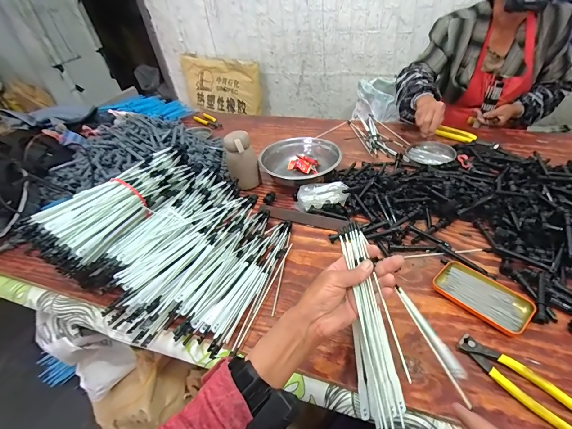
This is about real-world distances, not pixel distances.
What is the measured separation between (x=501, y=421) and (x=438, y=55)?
1.147 metres

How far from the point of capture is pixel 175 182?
26.31 inches

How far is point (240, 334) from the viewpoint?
499mm

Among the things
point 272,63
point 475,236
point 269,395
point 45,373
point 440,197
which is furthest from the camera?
point 272,63

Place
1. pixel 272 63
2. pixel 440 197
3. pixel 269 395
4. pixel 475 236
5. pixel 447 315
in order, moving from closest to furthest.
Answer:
pixel 269 395 < pixel 447 315 < pixel 475 236 < pixel 440 197 < pixel 272 63

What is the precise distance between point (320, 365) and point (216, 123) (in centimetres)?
111.5

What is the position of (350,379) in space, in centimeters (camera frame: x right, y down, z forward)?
(9.6, 24.3, 42.4)

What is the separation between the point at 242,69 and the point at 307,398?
210.7 cm

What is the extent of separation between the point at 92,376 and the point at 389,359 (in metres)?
0.915

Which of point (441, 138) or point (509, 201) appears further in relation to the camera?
point (441, 138)

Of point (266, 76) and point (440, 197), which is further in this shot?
point (266, 76)

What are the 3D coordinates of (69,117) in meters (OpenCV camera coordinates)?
(-0.739, -0.330, 1.112)

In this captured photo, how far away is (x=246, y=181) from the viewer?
0.832 meters

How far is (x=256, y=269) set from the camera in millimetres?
573

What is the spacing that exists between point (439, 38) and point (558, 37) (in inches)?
16.20

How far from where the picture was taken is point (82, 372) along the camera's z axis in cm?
91.6

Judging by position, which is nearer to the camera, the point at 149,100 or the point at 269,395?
the point at 269,395

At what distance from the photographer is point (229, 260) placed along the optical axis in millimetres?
585

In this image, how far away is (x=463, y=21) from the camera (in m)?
1.067

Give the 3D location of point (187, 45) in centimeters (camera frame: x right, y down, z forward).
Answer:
(-70.5, -123.3, 232.7)

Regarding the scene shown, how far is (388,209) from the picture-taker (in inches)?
26.44

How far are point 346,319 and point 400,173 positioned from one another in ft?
1.738

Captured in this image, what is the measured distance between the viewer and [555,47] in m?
1.041
